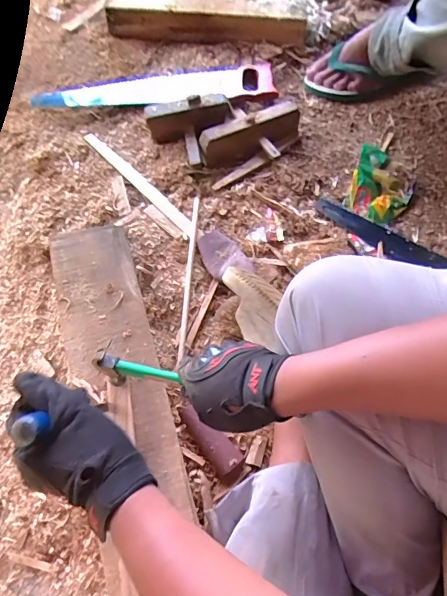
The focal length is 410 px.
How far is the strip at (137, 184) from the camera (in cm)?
73.5
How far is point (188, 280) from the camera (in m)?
0.67
